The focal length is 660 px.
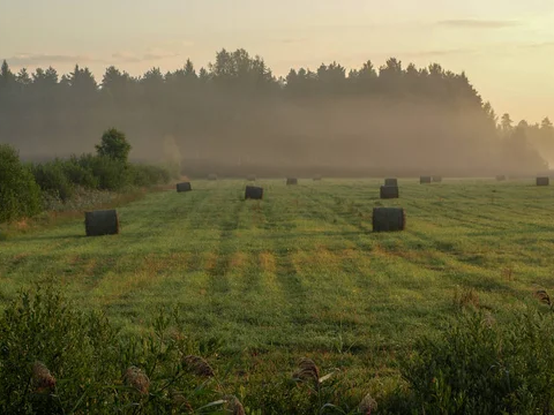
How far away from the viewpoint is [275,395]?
733 centimetres

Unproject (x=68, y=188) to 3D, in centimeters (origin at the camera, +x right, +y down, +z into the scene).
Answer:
(-1282, -117, 4091)

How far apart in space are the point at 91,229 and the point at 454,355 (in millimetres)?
23903

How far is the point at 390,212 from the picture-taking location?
1113 inches

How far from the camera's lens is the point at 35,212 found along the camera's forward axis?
33.9 metres

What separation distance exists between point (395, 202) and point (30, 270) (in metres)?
28.6

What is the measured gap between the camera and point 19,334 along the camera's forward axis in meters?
6.27

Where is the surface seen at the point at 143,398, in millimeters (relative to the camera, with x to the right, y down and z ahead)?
(-1165, 1672, 5785)

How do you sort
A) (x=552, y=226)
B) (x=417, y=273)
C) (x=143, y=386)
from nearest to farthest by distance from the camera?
1. (x=143, y=386)
2. (x=417, y=273)
3. (x=552, y=226)

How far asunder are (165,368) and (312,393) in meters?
1.78

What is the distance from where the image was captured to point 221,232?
29.6 meters

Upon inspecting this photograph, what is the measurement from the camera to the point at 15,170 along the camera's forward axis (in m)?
33.3

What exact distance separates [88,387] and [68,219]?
104 feet

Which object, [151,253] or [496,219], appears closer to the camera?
[151,253]

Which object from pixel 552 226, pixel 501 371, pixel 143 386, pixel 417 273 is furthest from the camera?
pixel 552 226

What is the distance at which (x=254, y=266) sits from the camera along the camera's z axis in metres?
20.0

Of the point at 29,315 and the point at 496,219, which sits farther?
the point at 496,219

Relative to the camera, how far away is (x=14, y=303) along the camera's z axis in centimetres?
652

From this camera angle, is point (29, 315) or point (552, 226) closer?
point (29, 315)

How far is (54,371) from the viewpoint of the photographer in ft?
20.0

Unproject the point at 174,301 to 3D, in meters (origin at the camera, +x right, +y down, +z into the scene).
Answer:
(-2.32, 2.14, 15.03)

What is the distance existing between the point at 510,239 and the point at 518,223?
631 cm

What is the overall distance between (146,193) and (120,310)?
151ft
